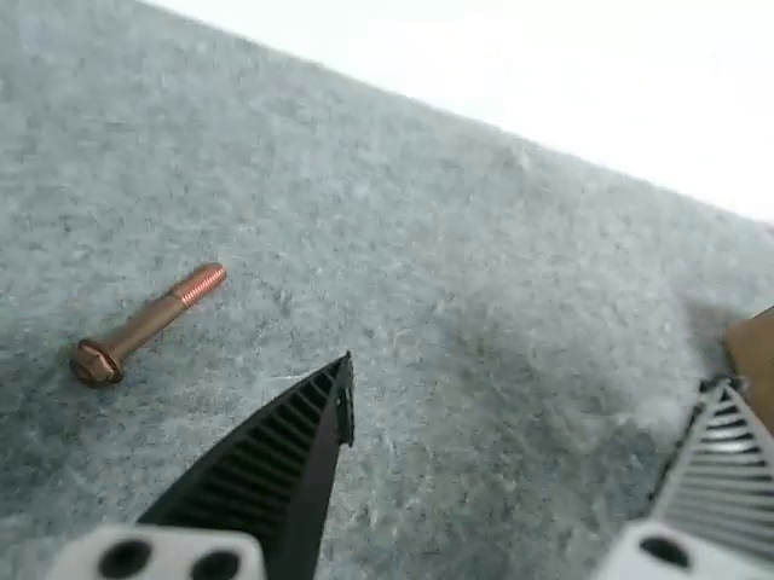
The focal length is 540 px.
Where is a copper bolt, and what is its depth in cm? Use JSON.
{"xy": [146, 324], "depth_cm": 21.6}
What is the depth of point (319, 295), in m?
0.268
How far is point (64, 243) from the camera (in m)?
0.234
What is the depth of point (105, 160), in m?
0.269
